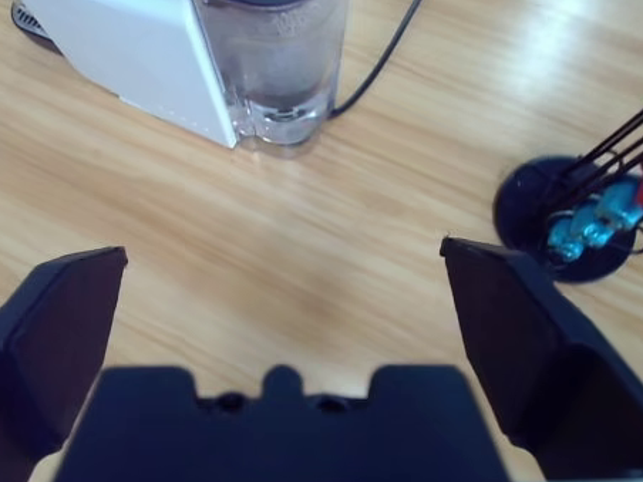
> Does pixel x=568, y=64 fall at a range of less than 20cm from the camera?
no
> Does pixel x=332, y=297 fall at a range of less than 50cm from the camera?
yes
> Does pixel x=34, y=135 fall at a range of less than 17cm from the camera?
no
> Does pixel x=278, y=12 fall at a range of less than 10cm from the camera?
no
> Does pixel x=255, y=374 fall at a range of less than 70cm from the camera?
yes
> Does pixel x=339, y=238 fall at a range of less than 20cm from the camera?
no
